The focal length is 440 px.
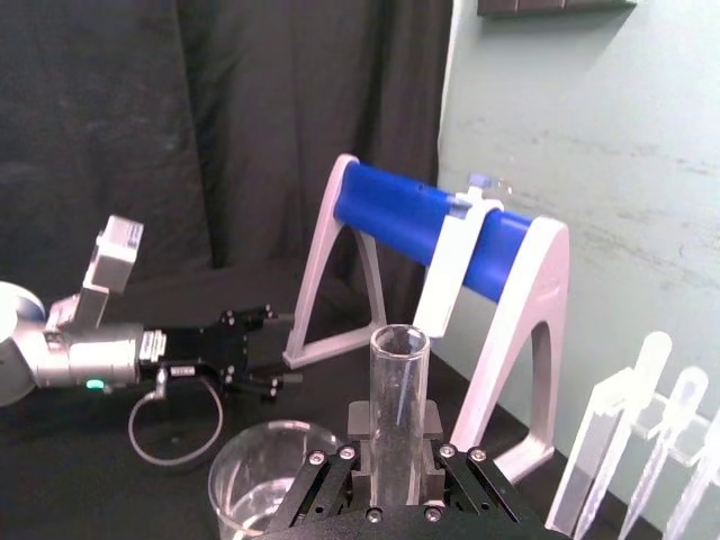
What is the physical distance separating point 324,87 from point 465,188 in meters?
0.354

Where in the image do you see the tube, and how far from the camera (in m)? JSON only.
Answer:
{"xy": [399, 406], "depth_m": 0.128}

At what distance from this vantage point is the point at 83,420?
1.596 ft

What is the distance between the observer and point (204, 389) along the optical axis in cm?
54.5

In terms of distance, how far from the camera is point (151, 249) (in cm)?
80.3

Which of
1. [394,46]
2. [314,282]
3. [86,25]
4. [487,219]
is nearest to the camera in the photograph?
[487,219]

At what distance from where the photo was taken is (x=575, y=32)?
2.203 ft

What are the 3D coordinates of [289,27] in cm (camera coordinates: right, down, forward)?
(-11.9, -41.9, 75.6)

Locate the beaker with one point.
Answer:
(250, 483)

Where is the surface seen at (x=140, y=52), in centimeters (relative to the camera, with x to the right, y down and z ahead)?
(-33.4, -33.4, 67.0)

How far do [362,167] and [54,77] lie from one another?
0.492 m

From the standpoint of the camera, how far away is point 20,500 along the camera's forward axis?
398 millimetres

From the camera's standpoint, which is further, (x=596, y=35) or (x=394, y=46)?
(x=394, y=46)

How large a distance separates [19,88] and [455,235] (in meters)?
0.662

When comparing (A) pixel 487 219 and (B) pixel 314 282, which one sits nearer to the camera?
(A) pixel 487 219

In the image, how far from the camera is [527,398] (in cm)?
92.1

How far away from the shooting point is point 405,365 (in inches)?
4.86

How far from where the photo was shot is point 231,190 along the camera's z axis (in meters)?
0.837

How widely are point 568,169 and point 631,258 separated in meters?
0.174
